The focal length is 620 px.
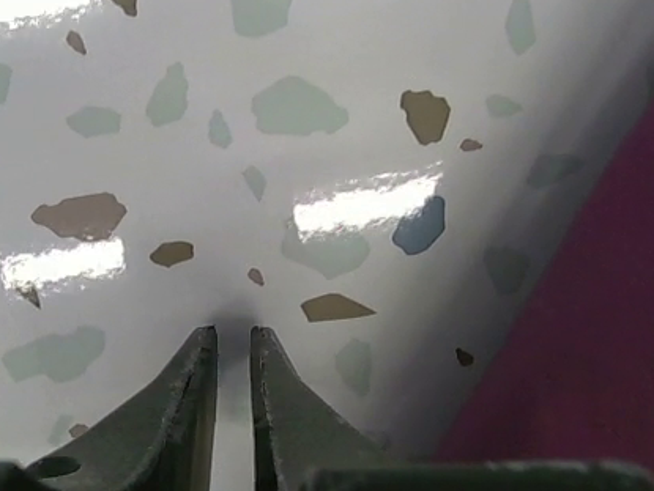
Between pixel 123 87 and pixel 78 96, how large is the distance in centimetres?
1.0

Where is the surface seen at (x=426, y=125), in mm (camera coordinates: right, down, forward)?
(23, -28, 144)

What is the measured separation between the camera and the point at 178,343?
0.499 ft

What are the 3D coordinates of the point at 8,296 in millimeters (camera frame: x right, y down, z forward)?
(-76, 12, 140)

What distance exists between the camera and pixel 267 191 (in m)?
0.143

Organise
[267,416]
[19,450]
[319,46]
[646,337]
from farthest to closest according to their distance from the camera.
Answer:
[19,450], [319,46], [646,337], [267,416]

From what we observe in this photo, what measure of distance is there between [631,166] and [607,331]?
38mm

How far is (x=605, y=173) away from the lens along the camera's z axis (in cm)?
14.2

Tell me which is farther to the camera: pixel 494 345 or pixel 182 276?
pixel 494 345

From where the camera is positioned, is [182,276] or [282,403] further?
[182,276]

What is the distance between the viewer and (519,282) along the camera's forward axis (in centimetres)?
16.3

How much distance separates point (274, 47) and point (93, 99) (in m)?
0.041

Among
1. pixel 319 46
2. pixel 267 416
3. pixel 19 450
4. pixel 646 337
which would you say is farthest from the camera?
pixel 19 450

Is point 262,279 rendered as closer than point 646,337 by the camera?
No

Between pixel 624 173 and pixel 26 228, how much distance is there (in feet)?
0.436

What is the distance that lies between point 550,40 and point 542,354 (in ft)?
0.231

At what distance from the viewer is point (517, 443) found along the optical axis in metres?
0.129

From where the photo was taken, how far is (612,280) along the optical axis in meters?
0.123

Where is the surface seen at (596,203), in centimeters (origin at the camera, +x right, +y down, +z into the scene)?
(5.8, -0.9, 13.9)

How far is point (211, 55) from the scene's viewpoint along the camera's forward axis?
13.1 cm

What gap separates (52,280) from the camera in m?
0.141

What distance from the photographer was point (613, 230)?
0.423 feet

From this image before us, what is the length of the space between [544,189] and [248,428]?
3.84 inches
